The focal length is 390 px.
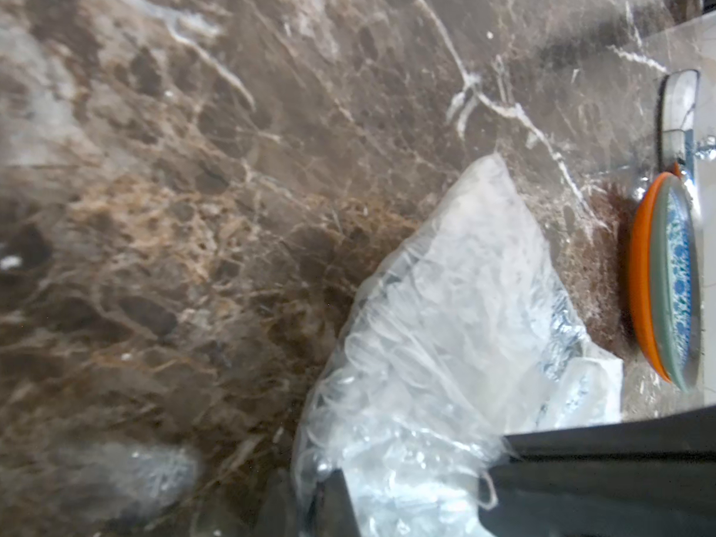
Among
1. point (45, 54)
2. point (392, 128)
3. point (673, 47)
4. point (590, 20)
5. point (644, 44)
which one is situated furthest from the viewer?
point (673, 47)

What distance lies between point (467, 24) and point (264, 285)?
146 millimetres

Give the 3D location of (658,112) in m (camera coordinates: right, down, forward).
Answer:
(0.271, -0.135, 0.409)

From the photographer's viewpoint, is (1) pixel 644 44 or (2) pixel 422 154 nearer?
(2) pixel 422 154

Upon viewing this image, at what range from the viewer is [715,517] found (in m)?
0.071

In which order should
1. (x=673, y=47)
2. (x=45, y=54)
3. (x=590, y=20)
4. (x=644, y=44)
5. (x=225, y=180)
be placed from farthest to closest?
(x=673, y=47), (x=644, y=44), (x=590, y=20), (x=225, y=180), (x=45, y=54)

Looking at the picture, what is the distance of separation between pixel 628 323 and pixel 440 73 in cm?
26.1

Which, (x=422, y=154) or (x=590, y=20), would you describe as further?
(x=590, y=20)

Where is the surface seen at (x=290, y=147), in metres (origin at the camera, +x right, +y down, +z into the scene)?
(-0.020, -0.032, 0.111)

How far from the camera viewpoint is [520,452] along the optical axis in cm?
9.7

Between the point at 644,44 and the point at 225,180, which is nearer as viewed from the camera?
the point at 225,180

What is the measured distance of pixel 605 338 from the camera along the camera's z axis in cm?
29.5

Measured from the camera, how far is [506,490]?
0.091 meters

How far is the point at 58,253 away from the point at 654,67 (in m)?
0.489

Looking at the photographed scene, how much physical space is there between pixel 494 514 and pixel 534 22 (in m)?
0.226

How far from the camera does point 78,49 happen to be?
0.073 m

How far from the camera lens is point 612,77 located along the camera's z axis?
315 millimetres

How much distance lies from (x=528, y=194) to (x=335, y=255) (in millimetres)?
136

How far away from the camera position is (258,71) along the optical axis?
10.3 centimetres

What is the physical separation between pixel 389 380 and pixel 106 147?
82 mm

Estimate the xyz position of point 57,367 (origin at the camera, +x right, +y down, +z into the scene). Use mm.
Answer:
(-59, 18, 70)

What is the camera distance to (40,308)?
0.068m

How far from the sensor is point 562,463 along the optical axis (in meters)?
0.090
